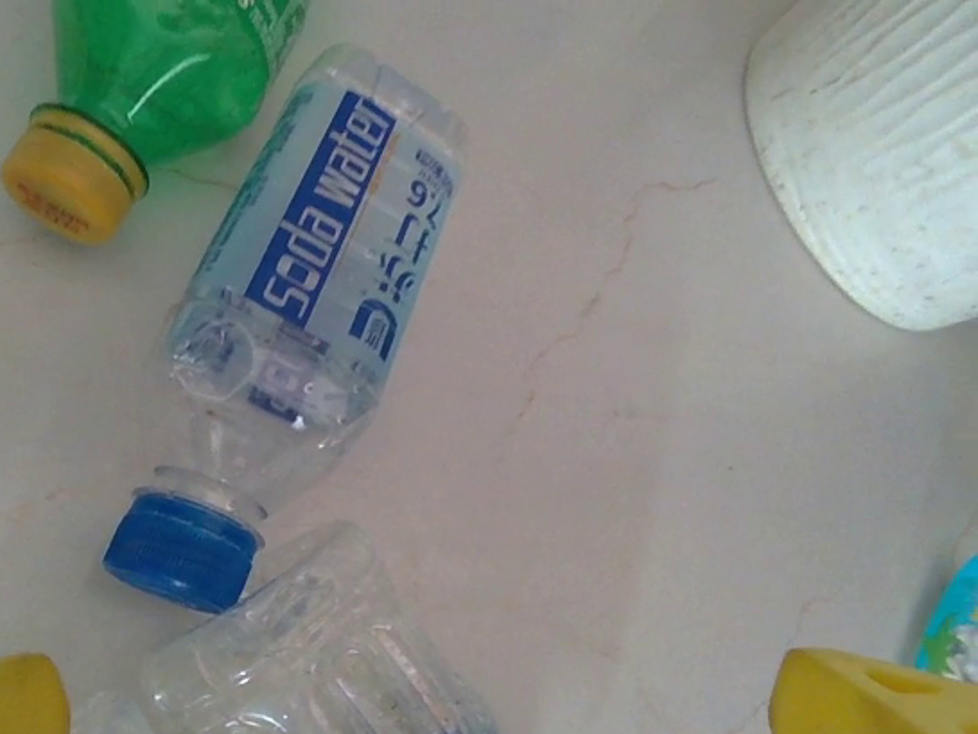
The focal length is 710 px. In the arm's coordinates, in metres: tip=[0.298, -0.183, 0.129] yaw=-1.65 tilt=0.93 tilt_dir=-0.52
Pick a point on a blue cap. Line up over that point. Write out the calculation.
Blue cap: pixel (178, 551)
Where the gripper would land: (282, 689)
Gap right in the picture ≈ -0.019 m
Gap up in the picture ≈ 0.028 m
Picture right, in the arm's axes = (cos(yaw), sin(yaw)) = (cos(-1.65), sin(-1.65)) = (-0.079, -0.997)
Picture up, in the arm's axes = (-sin(yaw), cos(yaw)) = (0.997, -0.079)
Move = gap right × picture right + gap up × picture up = -0.019 × (-0.079, -0.997) + 0.028 × (0.997, -0.079) = (0.029, 0.017) m
New position = tip + move = (0.298, -0.183) + (0.029, 0.017) = (0.327, -0.166) m
Distance to move = √(0.029² + 0.017²) = 0.034 m
Lined up to begin with (within 0.02 m)? 0.034 ≥ 0.02, so no
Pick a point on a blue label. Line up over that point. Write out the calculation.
Blue label: pixel (309, 237)
Where the gripper would land: (282, 689)
Gap right in the picture ≈ 0.001 m
Gap up in the picture ≈ 0.103 m
Picture right, in the arm's axes = (cos(yaw), sin(yaw)) = (cos(-1.65), sin(-1.65)) = (-0.079, -0.997)
Picture up, in the arm's axes = (-sin(yaw), cos(yaw)) = (0.997, -0.079)
Move = gap right × picture right + gap up × picture up = 0.001 × (-0.079, -0.997) + 0.103 × (0.997, -0.079) = (0.103, -0.009) m
New position = tip + move = (0.298, -0.183) + (0.103, -0.009) = (0.401, -0.192) m
Distance to move = √(0.103² + (-0.009)²) = 0.103 m
Lined up to begin with (within 0.02 m)? 0.103 ≥ 0.02, so no
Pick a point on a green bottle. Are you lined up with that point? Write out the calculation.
Green bottle: pixel (162, 76)
Where the gripper would land: (282, 689)
Gap right in the picture ≈ -0.038 m
Gap up in the picture ≈ 0.146 m
Picture right, in the arm's axes = (cos(yaw), sin(yaw)) = (cos(-1.65), sin(-1.65)) = (-0.079, -0.997)
Picture up, in the arm's axes = (-sin(yaw), cos(yaw)) = (0.997, -0.079)
Move = gap right × picture right + gap up × picture up = -0.038 × (-0.079, -0.997) + 0.146 × (0.997, -0.079) = (0.149, 0.026) m
New position = tip + move = (0.298, -0.183) + (0.149, 0.026) = (0.447, -0.157) m
Distance to move = √(0.149² + 0.026²) = 0.151 m
Lined up (within 0.02 m)? 0.151 ≥ 0.02, so no
